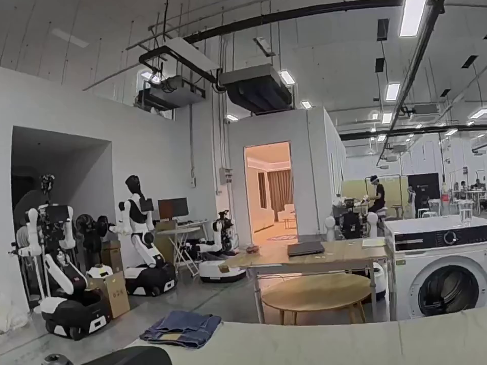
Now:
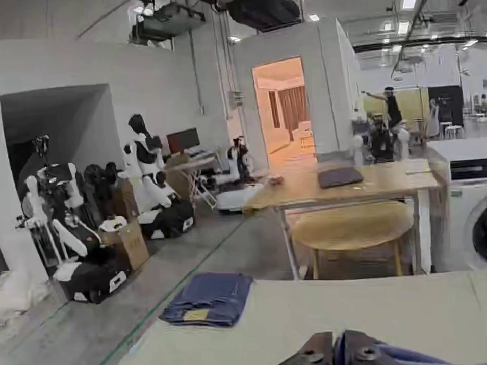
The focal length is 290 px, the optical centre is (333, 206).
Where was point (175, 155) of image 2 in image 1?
[164, 221]
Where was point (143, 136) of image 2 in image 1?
[137, 196]
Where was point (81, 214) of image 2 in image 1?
[72, 256]
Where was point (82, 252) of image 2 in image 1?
[68, 290]
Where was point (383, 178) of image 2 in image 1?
[342, 250]
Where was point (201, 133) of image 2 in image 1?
[190, 203]
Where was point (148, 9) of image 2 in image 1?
[155, 77]
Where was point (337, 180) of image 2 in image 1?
[302, 250]
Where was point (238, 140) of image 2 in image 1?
[224, 214]
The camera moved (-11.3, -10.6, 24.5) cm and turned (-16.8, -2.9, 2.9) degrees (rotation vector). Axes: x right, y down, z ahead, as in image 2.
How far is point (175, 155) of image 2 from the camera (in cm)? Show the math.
In image 1: (164, 221)
Lens distortion: too large to triangulate
Depth by eye ≈ 449.4 cm
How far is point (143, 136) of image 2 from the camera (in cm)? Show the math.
In image 1: (137, 196)
Lens distortion: too large to triangulate
Depth by eye ≈ 290.3 cm
